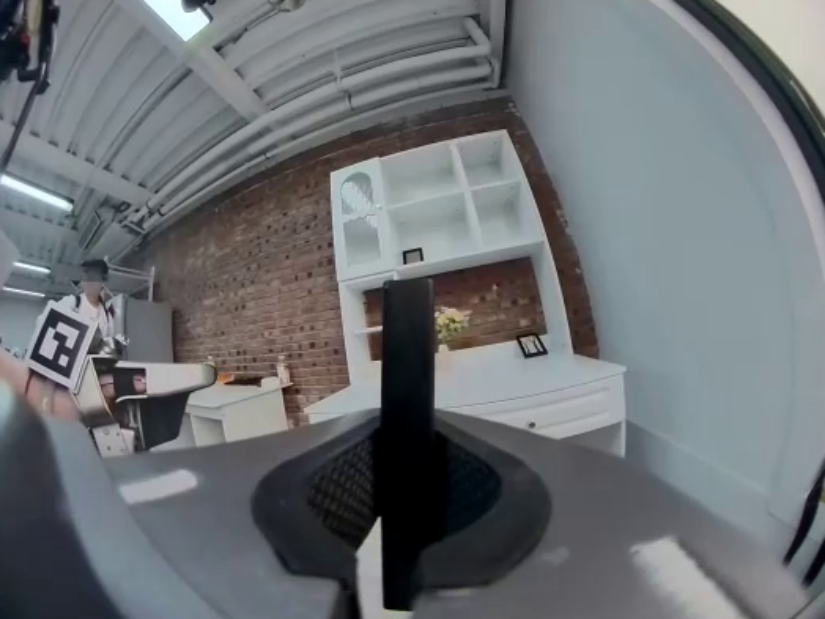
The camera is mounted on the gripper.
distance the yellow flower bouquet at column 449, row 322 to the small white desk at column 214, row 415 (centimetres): 121.3
